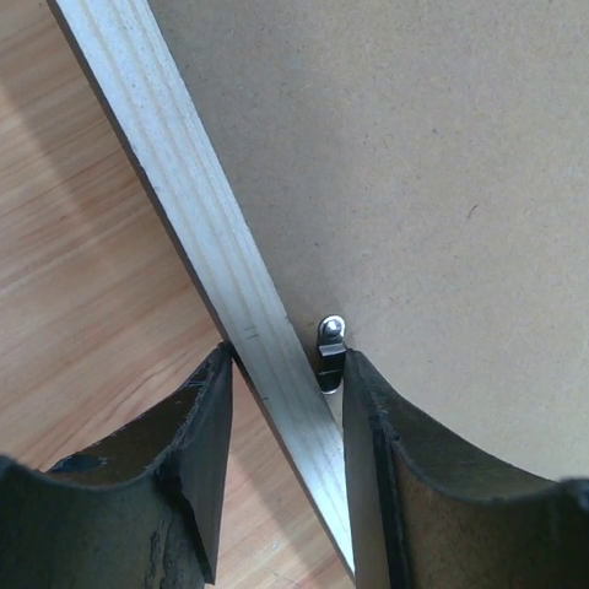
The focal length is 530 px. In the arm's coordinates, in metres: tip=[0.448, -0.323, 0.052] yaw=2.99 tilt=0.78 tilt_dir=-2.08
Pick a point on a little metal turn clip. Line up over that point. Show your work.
Little metal turn clip: at (331, 350)
Going straight down, the gripper lands at: (288, 361)
Offset right in the picture ~ 0.014 m
Offset up in the picture ~ 0.002 m
Picture right, in the arm's axes = (cos(yaw), sin(yaw)) = (cos(2.99), sin(2.99)) = (-0.989, 0.151)
Picture up, in the arm's axes = (-sin(yaw), cos(yaw)) = (-0.151, -0.989)
Move = offset right * picture right + offset up * picture up = 0.014 * (-0.989, 0.151) + 0.002 * (-0.151, -0.989) = (-0.014, 0.000) m
Goal = tip + move = (0.448, -0.323) + (-0.014, 0.000) = (0.434, -0.323) m
Length of the move = sqrt((-0.014)**2 + 0.000**2) = 0.014 m
Already lined up (within 0.02 m)? 0.014 < 0.02, so yes
